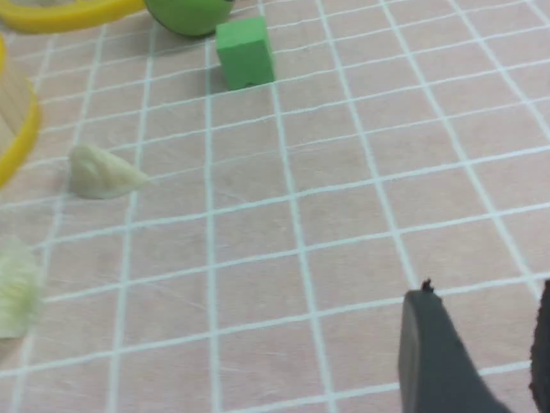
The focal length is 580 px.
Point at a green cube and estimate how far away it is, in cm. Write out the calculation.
Pixel: (241, 38)
Opposite edges: (238, 21), (251, 85)
Size in pixels = √((251 − 238)² + (85 − 21)²) = 65 px
Physical size ≈ 4.5 cm
Distance from the camera = focal length × physical size ÷ size in pixels = 580 × 4.5 ÷ 65 = 40.2 cm
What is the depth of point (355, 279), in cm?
27.6
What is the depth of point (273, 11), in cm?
48.3
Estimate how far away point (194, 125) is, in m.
0.392
